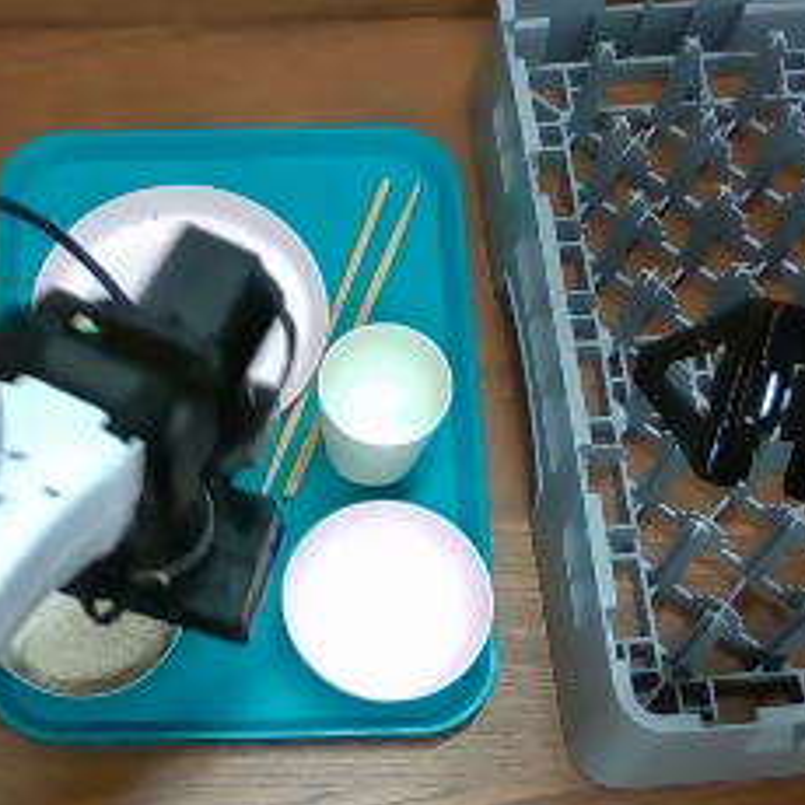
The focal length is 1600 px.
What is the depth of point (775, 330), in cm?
56.0
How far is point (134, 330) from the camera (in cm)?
58.2
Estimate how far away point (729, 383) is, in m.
0.567
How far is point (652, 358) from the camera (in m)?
0.624
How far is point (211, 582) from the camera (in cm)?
73.7
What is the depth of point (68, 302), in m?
0.587
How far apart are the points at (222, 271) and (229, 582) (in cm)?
15.3
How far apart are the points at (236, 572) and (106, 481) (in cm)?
19.2
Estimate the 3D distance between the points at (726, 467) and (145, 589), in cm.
27.5
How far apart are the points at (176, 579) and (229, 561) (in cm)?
2.6
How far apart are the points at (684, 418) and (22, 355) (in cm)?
25.0
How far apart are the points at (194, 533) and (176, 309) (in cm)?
10.9
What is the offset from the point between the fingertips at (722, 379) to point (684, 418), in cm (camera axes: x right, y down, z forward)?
-3.3, 2.1, -5.6
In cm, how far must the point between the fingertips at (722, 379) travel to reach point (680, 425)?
7.6
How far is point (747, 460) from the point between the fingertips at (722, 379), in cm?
9.2
